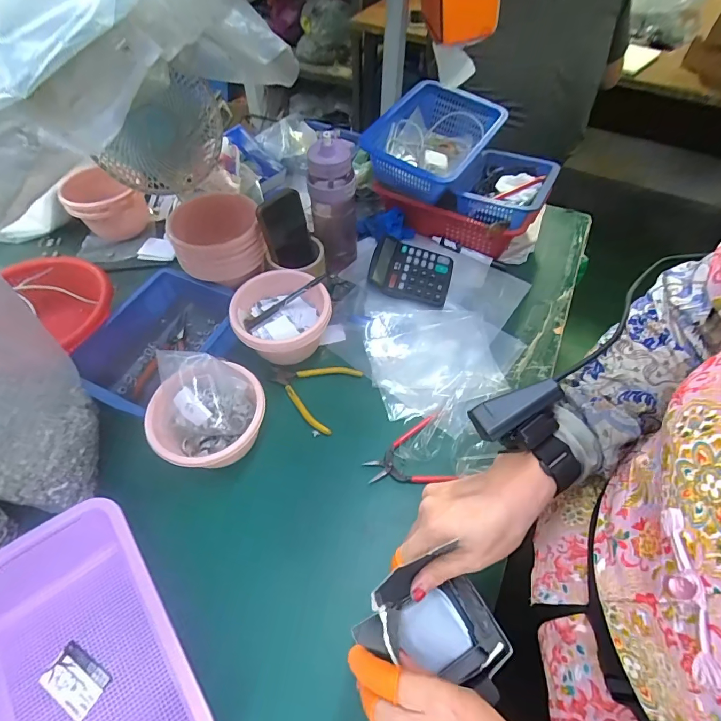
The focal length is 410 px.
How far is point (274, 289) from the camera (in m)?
0.626
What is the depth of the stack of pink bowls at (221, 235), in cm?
70.9
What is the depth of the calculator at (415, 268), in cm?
76.8
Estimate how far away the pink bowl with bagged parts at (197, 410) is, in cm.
56.4
